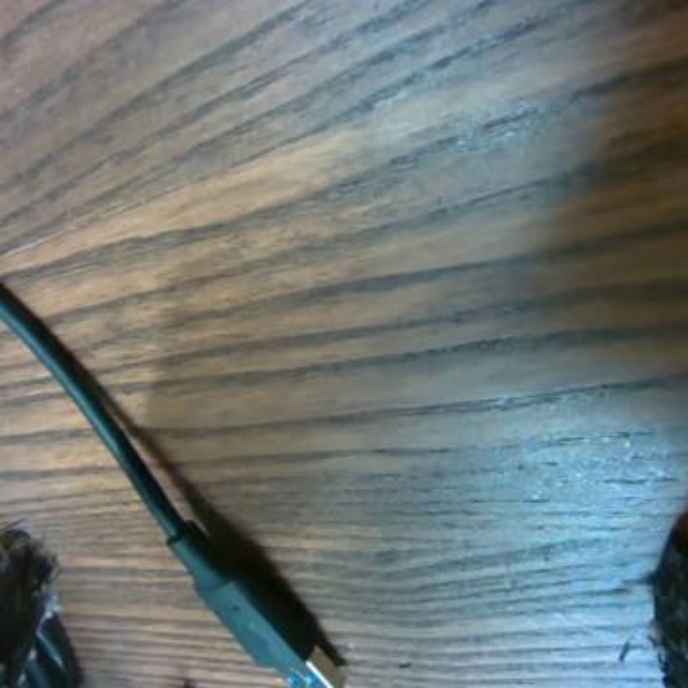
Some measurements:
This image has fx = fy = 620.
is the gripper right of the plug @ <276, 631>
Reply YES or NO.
YES

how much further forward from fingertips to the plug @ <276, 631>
Estimated 0.6 in.

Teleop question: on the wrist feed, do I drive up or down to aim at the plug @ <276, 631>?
Nudge it down.

